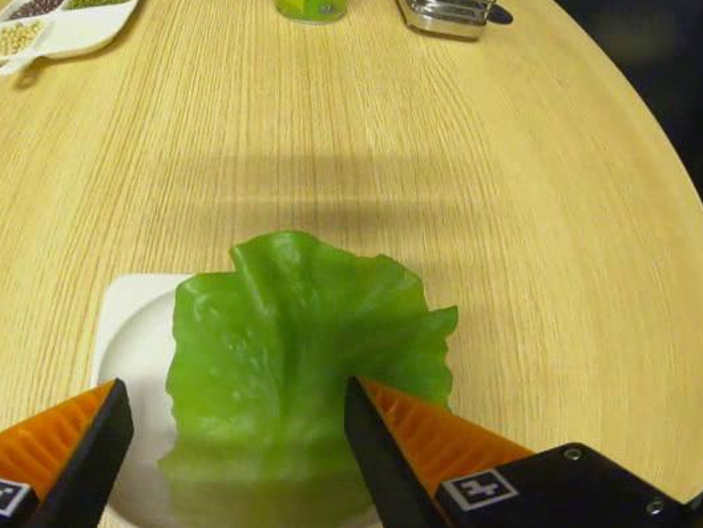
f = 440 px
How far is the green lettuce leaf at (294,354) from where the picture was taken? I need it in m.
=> 0.149
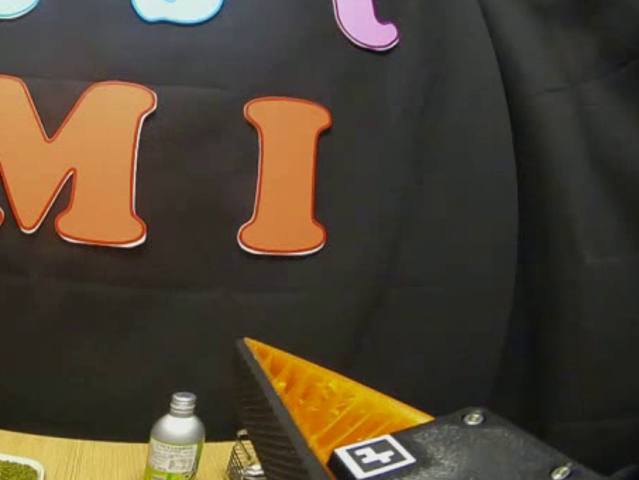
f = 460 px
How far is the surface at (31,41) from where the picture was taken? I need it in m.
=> 0.676
